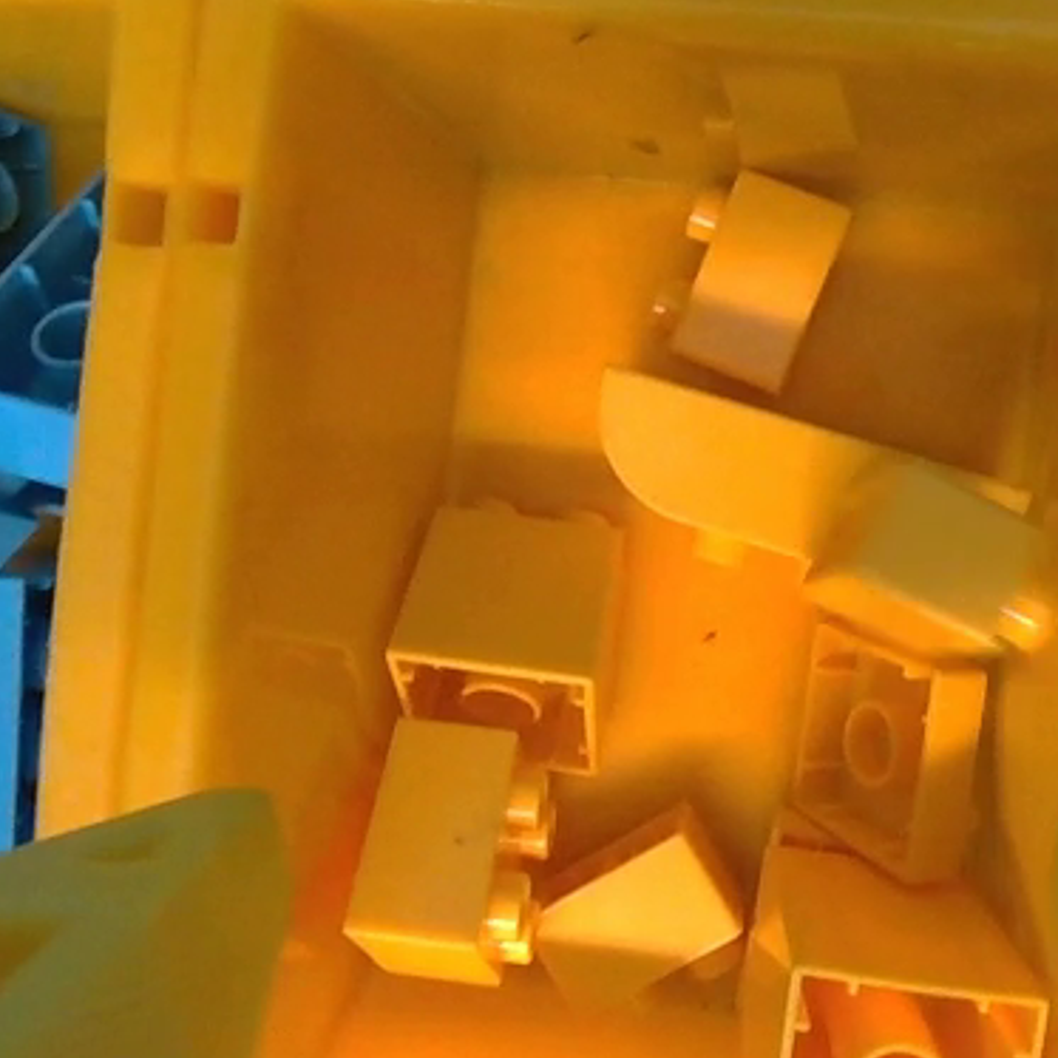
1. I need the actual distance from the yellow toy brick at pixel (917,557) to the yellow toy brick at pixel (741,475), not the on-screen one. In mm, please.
28
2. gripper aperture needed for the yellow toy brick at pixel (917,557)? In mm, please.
31
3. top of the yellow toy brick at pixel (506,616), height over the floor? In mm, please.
38
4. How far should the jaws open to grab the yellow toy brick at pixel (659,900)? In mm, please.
22
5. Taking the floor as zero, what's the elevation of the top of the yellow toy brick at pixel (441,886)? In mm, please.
46
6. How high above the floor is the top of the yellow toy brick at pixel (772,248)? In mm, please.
18
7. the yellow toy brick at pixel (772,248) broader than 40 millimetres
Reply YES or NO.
NO
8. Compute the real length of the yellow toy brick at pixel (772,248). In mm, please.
31
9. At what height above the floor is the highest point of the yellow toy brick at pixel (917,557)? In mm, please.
40
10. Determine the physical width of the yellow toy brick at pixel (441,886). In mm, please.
25
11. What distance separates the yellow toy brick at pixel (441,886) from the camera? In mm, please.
158
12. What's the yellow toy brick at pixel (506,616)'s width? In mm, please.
31
